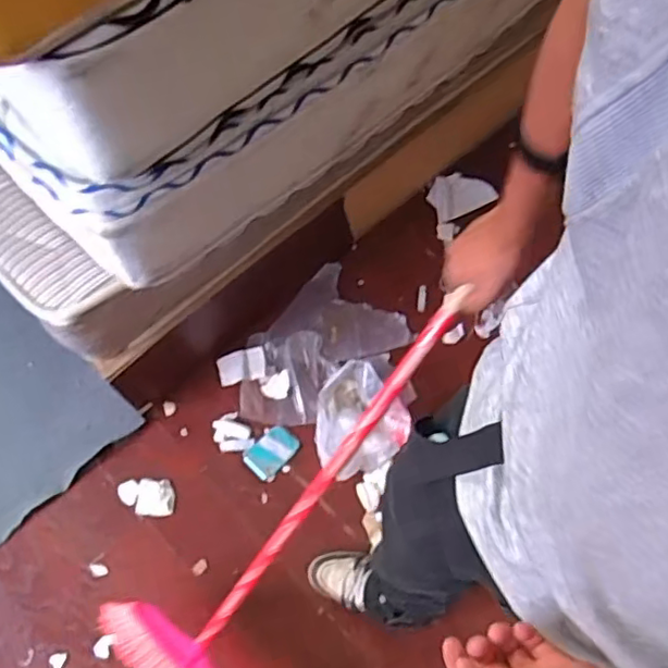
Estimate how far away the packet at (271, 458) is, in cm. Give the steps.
Edges: (252, 473), (292, 432)
Actual span ≈ 12.3 cm
Apparent span = √((292 − 252)² + (473 − 432)²) = 57 px
Focal length ≈ 650 px
Depth = focal length × actual span / apparent span = 650 × 12.3 / 57 = 140.3 cm
